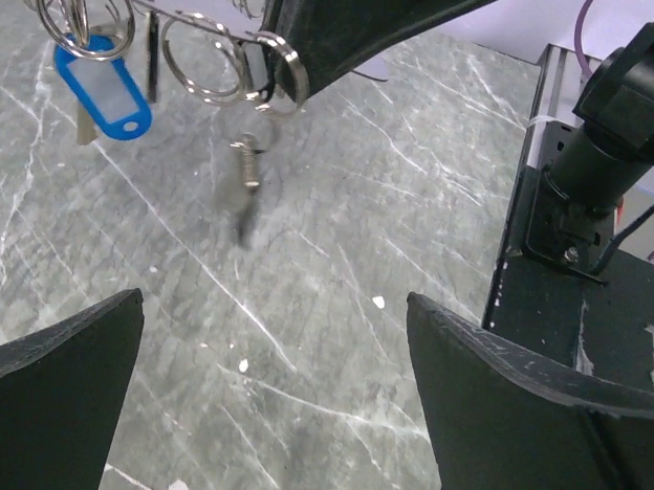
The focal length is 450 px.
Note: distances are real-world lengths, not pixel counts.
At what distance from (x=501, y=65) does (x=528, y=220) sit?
26.6 cm

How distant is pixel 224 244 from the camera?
0.333m

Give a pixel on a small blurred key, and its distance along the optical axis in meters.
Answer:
[247, 177], 0.378 meters

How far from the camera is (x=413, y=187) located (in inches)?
16.00

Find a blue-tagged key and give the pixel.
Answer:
(106, 92)

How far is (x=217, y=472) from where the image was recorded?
0.792ft

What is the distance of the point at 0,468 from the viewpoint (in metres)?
0.072

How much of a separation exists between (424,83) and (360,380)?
361 mm

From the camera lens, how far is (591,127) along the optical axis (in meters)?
0.372

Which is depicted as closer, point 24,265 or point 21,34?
point 24,265

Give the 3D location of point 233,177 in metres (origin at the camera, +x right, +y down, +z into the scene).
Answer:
(-0.079, -0.057, 0.376)

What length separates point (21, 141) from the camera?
1.170 feet

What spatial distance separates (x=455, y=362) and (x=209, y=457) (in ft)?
0.627

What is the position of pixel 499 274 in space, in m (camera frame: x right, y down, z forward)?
(0.134, 0.023, 0.364)

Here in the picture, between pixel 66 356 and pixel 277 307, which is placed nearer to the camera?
pixel 66 356

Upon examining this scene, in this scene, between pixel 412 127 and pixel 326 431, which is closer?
pixel 326 431

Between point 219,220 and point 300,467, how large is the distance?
0.606 ft

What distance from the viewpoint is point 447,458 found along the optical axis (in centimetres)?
11.2

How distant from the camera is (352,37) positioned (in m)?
0.114
